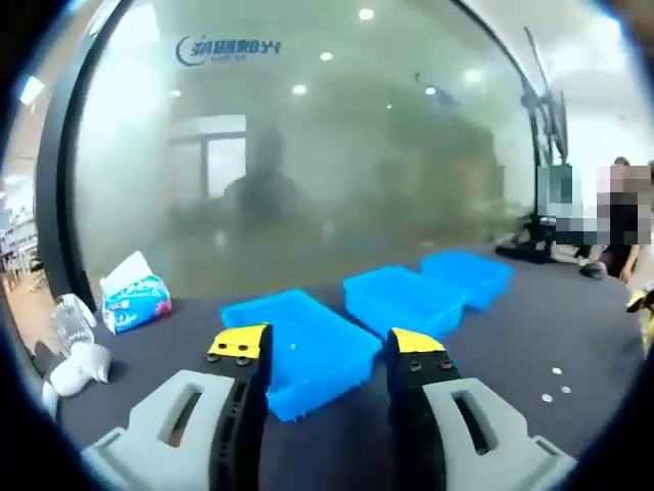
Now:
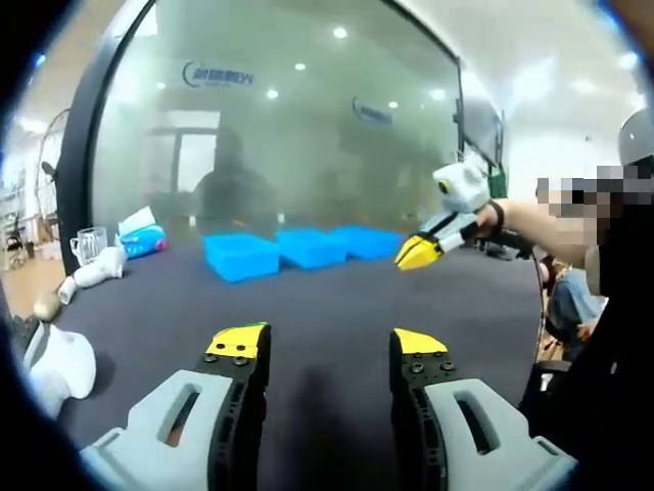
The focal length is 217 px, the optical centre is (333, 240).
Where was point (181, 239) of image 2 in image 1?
[198, 285]
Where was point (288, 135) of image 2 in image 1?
[342, 119]
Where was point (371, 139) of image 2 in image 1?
[443, 125]
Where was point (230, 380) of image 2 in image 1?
on the gripper
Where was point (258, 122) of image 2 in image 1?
[295, 102]
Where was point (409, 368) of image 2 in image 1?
on the gripper
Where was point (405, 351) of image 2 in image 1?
on the gripper
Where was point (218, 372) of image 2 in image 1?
on the gripper
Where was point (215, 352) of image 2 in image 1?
on the gripper
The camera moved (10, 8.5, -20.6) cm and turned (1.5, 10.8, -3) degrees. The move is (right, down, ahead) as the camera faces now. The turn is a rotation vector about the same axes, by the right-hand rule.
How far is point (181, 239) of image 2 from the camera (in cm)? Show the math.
In image 1: (198, 285)
Lens distortion: too large to triangulate
Estimated depth ≈ 51.5 cm
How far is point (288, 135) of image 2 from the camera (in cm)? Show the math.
In image 1: (342, 119)
Lens distortion: too large to triangulate
Estimated depth ≈ 64.1 cm
